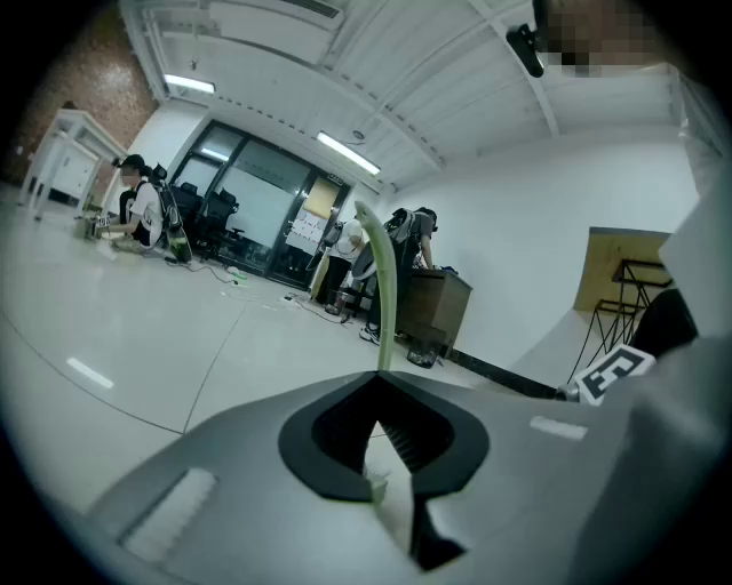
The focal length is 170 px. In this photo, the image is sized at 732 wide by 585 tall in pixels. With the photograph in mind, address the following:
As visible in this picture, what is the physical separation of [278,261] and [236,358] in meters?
3.177

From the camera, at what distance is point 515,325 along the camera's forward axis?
1.152 meters

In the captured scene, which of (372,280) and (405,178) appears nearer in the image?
(372,280)

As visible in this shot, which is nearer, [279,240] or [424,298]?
[424,298]

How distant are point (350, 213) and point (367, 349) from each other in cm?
323.8

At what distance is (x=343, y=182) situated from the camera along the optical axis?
141.00 inches

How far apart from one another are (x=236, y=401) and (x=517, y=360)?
1657mm

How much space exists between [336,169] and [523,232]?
3.595m

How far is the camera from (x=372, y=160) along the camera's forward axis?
3.007 metres

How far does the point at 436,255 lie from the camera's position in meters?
2.085

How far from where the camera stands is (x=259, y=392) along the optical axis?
0.339 m

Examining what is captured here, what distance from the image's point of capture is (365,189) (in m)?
3.628

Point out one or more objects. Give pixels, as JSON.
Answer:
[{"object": "handle", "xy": [382, 286]}]

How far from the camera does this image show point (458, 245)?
1.861 meters

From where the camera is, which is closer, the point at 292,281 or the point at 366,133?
the point at 366,133

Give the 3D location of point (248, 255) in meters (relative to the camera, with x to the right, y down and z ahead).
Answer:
(-2.322, -0.640, 2.870)

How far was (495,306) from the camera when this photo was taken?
1334 mm

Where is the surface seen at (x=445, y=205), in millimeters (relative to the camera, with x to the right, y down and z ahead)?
(1069, -1195, 2203)
